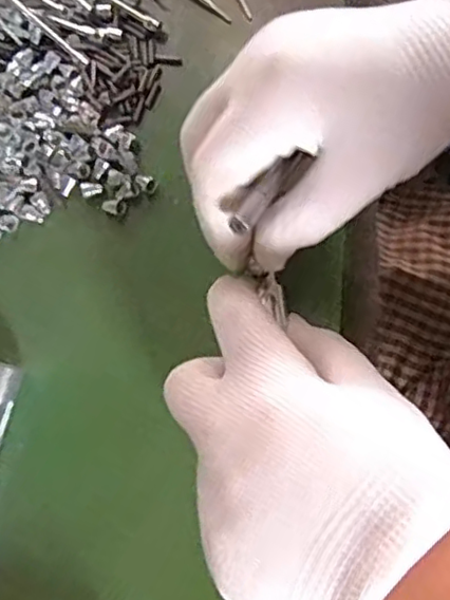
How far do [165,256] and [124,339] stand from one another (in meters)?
0.041

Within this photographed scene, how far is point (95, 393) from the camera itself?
0.979 ft

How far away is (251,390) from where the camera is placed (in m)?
0.217

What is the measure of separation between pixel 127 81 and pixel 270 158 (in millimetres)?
115

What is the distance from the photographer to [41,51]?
31.7cm

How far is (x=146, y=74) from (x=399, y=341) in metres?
0.216

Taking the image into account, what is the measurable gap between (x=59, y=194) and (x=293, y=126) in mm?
132

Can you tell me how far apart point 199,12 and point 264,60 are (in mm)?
115

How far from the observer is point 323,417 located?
21.2cm

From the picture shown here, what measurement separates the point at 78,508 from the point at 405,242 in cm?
24.3

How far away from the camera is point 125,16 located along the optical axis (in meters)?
0.317

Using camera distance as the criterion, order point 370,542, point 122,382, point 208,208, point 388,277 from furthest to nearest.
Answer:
point 388,277 → point 122,382 → point 208,208 → point 370,542

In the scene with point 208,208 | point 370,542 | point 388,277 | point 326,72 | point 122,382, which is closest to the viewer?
point 370,542

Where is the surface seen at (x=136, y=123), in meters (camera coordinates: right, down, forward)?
(-0.040, -0.083, 0.311)

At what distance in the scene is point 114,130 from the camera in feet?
1.014

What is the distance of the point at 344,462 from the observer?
0.204 m

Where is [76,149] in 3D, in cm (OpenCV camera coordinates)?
(-6.7, -7.0, 31.1)

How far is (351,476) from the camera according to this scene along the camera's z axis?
0.663 ft

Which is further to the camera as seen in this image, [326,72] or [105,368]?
[105,368]

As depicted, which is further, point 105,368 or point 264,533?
point 105,368

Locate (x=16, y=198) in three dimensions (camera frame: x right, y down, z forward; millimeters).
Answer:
(-94, -47, 314)

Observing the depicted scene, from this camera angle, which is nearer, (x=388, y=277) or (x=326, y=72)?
(x=326, y=72)

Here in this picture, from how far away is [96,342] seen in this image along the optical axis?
302 mm
